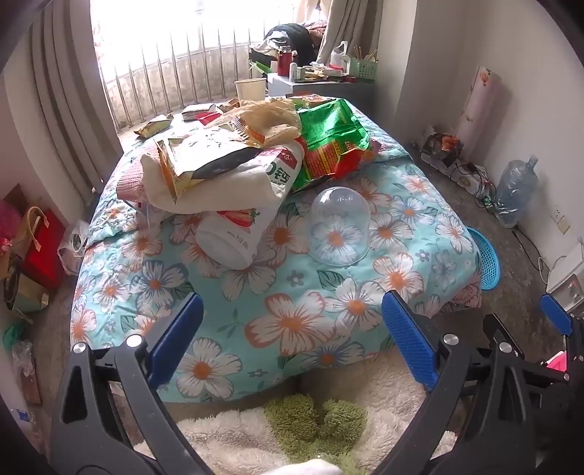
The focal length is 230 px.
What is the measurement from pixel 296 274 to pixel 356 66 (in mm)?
1335

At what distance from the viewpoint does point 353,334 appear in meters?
0.193

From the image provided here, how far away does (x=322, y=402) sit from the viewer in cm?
18.6

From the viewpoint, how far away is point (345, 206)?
215 millimetres

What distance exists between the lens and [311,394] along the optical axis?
199 mm

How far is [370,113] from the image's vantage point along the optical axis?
1345mm

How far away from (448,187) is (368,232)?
123.3 centimetres

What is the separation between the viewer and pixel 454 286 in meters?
0.223

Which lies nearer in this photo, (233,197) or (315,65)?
(233,197)

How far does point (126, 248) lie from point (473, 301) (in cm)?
52.1

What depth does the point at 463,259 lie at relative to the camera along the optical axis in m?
0.238

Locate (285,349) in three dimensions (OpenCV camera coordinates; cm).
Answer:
(-0.7, 10.2, 17.7)

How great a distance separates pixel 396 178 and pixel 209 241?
0.295m

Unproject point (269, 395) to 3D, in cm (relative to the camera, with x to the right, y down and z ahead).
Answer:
(-2.5, 16.4, 18.2)

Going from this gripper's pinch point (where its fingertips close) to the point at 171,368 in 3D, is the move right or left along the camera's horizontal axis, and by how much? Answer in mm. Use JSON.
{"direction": "left", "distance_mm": 47}

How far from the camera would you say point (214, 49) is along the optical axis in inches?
60.25

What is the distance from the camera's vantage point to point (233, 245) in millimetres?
189

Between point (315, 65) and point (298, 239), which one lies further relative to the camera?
point (315, 65)

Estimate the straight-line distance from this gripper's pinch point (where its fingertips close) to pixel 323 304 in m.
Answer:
0.084

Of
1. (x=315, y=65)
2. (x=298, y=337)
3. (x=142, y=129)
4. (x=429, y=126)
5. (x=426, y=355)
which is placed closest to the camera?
(x=426, y=355)

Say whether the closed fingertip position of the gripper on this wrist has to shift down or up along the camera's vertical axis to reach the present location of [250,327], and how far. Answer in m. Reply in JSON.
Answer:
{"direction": "down", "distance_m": 0.052}

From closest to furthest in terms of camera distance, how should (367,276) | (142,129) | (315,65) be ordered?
(367,276), (142,129), (315,65)

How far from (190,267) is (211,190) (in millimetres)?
97

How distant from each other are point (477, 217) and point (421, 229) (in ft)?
3.774

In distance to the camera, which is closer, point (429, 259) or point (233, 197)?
point (233, 197)

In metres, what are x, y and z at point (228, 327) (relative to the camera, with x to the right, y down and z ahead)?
(-0.061, 0.088, 0.188)

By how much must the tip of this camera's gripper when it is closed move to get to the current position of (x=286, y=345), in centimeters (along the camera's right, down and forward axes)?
(-0.6, 6.4, 4.7)
